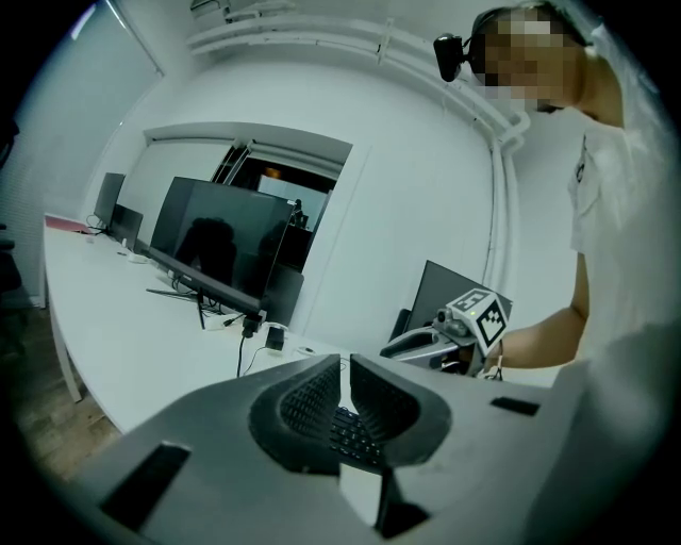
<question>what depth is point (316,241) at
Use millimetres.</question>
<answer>The camera is 734 millimetres from point (316,241).</answer>
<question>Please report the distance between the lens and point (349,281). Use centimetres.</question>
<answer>Somewhere near 76.1 centimetres.</answer>
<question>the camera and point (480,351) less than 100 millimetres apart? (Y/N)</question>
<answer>N</answer>
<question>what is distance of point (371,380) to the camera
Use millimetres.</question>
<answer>Around 85 millimetres.</answer>
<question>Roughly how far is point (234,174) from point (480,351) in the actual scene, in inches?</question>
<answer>~56.1 inches</answer>
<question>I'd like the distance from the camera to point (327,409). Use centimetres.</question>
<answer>Point (327,409) sits about 8.6 centimetres away.</answer>
